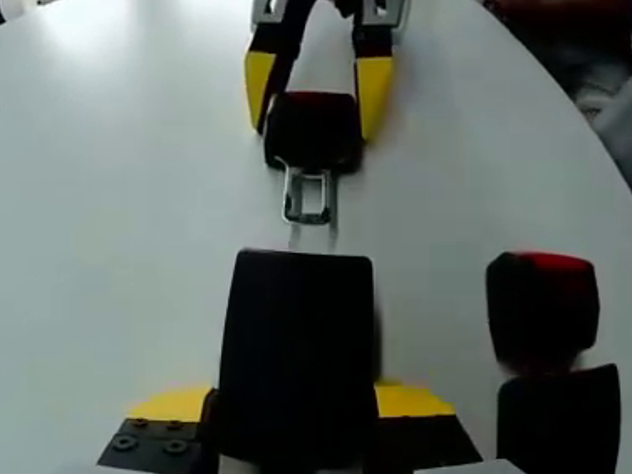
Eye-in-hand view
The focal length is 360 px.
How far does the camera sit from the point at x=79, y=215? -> 17.0 cm
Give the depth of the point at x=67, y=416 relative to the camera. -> 11.3 cm
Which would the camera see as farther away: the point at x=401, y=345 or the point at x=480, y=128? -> the point at x=480, y=128
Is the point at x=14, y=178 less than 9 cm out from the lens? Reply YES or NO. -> NO
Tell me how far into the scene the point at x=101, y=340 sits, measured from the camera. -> 13.4 cm
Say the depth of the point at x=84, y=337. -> 13.4 cm
